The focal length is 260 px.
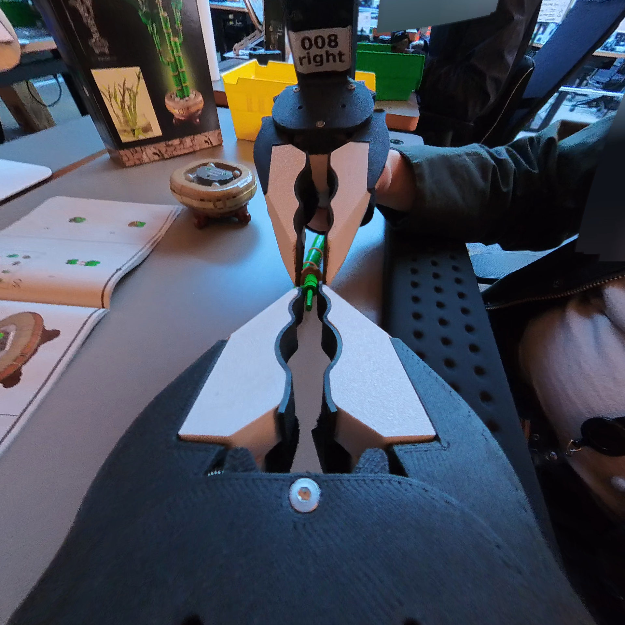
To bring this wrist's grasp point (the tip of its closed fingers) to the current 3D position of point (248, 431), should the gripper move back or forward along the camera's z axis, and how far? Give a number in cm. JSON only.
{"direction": "back", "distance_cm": 8.7}

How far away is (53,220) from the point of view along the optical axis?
33.0cm

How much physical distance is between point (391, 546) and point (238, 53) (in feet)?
5.373

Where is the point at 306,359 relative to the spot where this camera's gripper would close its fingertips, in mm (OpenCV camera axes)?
(-5, 55, 73)

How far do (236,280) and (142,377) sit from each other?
0.126 metres

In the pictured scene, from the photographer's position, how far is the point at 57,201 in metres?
0.358

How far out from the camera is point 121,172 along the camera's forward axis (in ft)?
1.398

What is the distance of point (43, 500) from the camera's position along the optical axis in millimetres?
154

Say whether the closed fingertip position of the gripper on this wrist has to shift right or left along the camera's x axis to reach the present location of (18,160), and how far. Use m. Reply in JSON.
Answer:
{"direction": "left", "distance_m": 0.480}

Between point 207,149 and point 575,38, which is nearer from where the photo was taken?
point 207,149

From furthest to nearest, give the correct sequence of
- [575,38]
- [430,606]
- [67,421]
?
[575,38] > [67,421] > [430,606]

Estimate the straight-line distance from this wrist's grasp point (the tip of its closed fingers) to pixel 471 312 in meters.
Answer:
0.179

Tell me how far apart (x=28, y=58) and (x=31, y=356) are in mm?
2119

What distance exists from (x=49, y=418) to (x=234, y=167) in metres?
0.318

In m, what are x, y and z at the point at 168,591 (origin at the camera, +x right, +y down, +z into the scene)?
(-0.022, 0.042, 0.040)

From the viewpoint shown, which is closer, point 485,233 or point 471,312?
point 471,312

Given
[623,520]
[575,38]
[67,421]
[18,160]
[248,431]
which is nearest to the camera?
[248,431]

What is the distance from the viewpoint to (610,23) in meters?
0.736

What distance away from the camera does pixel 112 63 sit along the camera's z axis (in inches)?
14.27

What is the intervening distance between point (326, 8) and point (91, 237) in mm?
325

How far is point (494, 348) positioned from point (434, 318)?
0.053 metres

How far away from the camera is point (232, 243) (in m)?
0.325

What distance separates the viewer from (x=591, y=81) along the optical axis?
134.22 inches

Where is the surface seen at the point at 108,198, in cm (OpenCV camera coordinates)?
(-29.0, -16.3, 37.3)

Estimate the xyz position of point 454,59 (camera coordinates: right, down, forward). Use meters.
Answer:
(0.435, -0.773, 0.801)

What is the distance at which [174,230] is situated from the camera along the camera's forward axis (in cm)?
33.5

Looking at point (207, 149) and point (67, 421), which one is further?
point (207, 149)
